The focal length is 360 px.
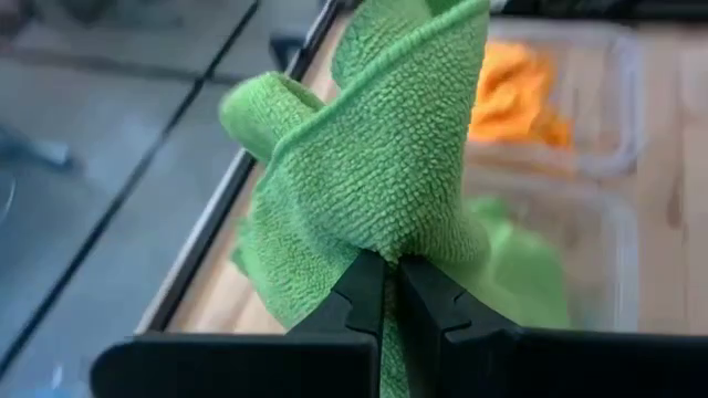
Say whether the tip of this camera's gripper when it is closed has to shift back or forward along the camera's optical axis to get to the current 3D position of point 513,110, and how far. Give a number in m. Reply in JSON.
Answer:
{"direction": "forward", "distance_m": 0.252}

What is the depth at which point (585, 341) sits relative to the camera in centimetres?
3.6

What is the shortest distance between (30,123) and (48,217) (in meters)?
0.885

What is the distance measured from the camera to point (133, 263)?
1.621 meters

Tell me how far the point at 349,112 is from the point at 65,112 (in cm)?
293.2

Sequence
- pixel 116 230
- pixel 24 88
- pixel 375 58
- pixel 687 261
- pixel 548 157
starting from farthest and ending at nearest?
pixel 24 88 → pixel 116 230 → pixel 687 261 → pixel 548 157 → pixel 375 58

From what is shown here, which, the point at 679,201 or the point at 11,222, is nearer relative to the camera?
the point at 679,201

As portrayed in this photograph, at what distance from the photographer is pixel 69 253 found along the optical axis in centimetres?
172.7

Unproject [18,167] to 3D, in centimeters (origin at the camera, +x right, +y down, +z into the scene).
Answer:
(-201.5, -20.6, 211.1)

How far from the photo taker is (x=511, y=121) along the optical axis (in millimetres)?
353

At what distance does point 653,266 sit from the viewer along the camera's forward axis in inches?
15.73

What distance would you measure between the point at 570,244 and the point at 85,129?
2625mm

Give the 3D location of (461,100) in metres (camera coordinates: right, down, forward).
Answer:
(0.028, -0.027, 0.096)

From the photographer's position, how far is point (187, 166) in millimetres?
1841

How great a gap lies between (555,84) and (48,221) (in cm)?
234.1

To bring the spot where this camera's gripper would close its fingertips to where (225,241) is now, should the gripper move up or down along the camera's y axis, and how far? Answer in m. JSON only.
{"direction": "down", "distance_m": 0.040}

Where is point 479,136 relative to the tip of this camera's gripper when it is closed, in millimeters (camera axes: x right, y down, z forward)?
(112, -85, 247)

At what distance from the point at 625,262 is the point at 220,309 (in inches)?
19.83

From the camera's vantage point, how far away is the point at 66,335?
151.3 cm

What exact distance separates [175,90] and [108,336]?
4.694 ft

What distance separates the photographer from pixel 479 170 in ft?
1.122

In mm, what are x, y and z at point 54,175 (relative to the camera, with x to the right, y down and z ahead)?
(-1721, -154, 2020)

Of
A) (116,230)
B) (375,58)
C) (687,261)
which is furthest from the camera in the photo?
(116,230)

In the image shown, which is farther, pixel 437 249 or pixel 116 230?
pixel 116 230

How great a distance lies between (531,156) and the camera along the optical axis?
0.342 metres

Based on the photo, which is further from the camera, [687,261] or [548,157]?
[687,261]

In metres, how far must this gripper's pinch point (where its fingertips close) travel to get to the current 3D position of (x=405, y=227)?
0.017
